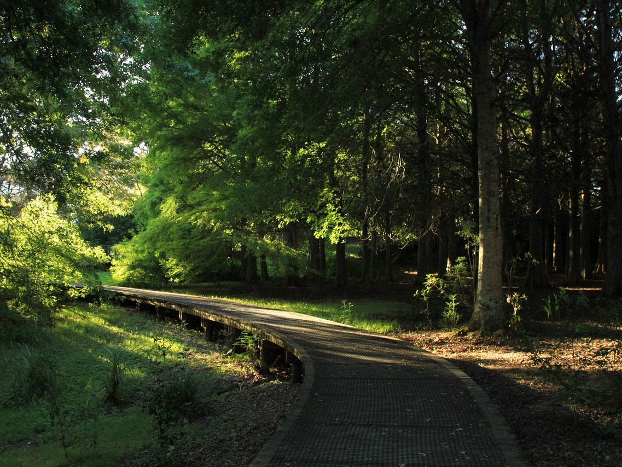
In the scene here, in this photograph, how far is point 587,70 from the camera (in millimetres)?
14042

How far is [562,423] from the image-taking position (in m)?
4.76

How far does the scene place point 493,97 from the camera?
929 cm

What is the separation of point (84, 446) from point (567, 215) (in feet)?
71.5

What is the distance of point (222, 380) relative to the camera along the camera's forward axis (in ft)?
25.8

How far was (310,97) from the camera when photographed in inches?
314

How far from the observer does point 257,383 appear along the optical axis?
756cm

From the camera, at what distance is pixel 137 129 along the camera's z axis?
52.0 feet

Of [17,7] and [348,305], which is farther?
[348,305]

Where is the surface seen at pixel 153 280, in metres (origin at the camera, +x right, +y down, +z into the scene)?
(-6.65, 1.98, 22.09)

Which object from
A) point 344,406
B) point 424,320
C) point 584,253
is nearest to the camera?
point 344,406

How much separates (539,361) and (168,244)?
1479cm

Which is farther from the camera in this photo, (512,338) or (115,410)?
(512,338)

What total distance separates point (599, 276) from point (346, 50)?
55.5 feet

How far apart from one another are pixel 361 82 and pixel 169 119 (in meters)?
9.95

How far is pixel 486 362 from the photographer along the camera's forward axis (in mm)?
7690

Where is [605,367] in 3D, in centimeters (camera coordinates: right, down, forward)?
(327, 148, 591)

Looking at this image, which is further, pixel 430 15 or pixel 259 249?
pixel 259 249

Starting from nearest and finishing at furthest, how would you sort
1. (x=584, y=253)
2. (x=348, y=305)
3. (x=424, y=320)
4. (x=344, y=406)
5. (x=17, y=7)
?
(x=344, y=406) < (x=17, y=7) < (x=424, y=320) < (x=348, y=305) < (x=584, y=253)

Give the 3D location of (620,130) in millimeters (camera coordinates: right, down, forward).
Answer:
(7569, -2516, 13040)

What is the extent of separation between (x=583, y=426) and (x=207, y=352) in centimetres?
697

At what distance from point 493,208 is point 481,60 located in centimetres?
255

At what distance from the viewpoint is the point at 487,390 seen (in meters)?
6.16
